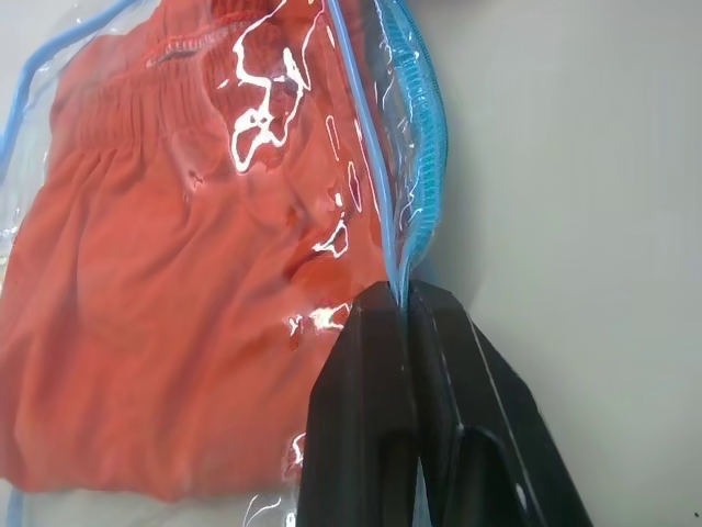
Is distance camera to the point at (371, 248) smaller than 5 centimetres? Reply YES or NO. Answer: NO
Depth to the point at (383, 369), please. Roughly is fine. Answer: About 6 centimetres
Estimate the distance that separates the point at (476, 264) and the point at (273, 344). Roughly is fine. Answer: About 6 centimetres
